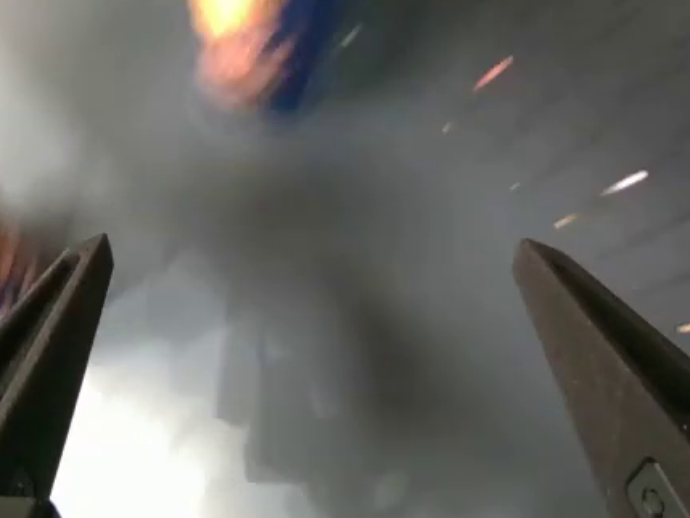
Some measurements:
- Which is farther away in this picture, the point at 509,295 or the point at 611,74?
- the point at 509,295
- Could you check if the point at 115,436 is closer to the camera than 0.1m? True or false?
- false
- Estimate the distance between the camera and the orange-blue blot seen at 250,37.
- about 0.22m
